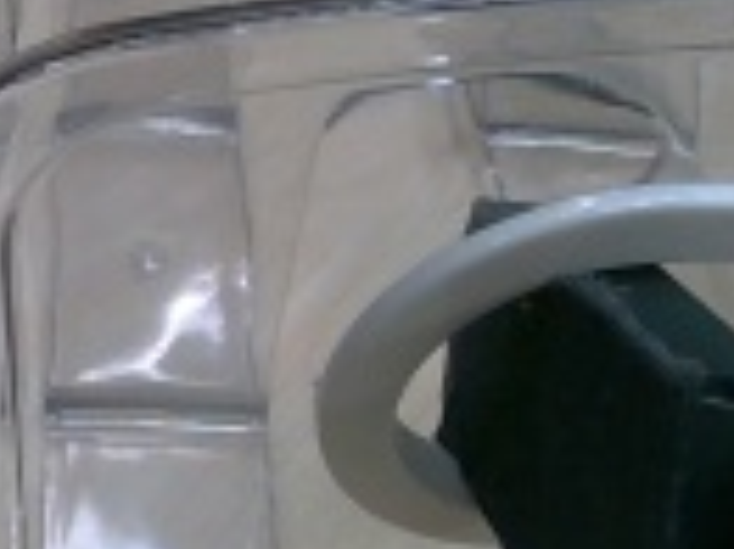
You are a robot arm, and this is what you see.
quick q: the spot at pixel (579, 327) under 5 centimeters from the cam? no
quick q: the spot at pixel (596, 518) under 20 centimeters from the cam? yes
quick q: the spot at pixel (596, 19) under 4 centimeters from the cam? no
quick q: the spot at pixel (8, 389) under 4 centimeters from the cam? no
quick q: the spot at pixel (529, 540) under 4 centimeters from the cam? no
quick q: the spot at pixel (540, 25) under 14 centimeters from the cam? yes
